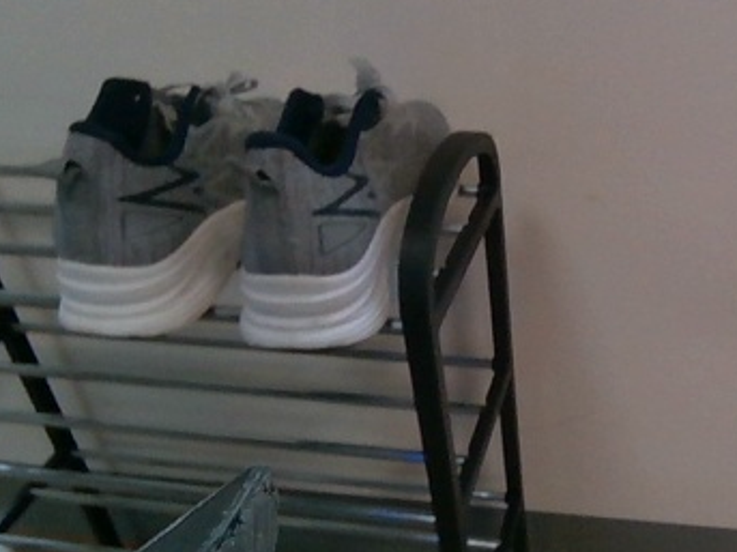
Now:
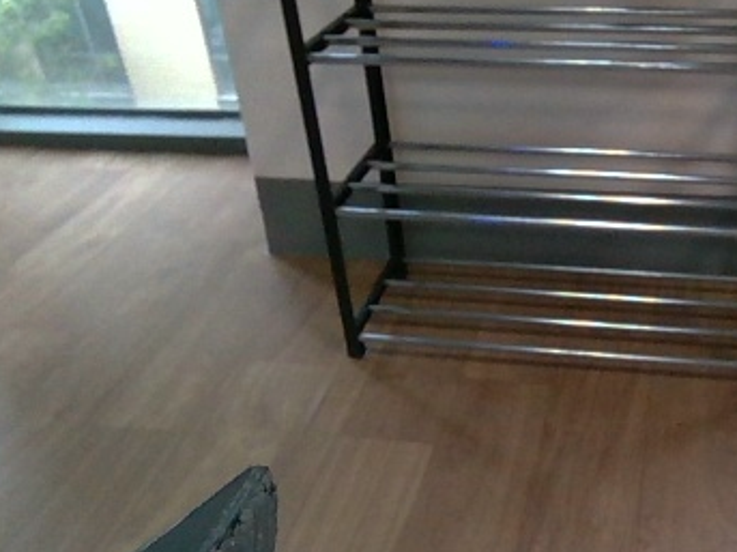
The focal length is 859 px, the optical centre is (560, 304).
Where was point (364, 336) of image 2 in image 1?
hidden
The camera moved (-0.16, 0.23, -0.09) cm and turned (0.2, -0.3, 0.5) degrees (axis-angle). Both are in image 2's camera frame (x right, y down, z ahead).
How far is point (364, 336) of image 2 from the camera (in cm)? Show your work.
Match in image 1: hidden, so can't triangulate
Depth by eye ~ 104.9 cm
